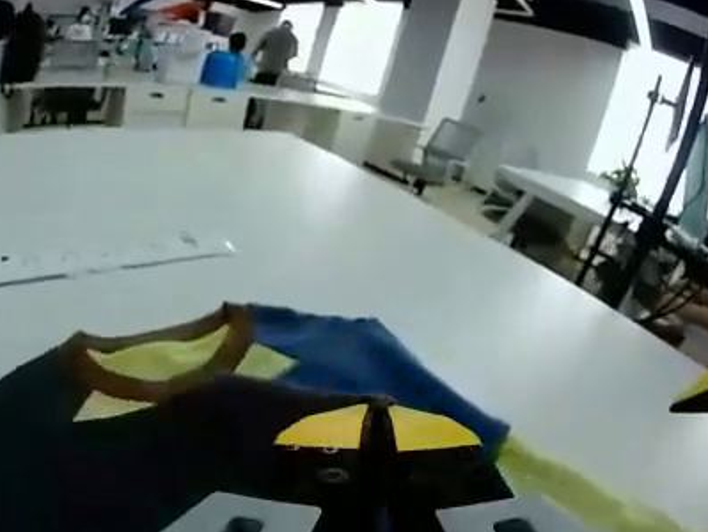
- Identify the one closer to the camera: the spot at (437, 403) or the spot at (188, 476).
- the spot at (188, 476)
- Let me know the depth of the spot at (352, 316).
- approximately 32.4 centimetres
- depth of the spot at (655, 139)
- approximately 285.1 centimetres
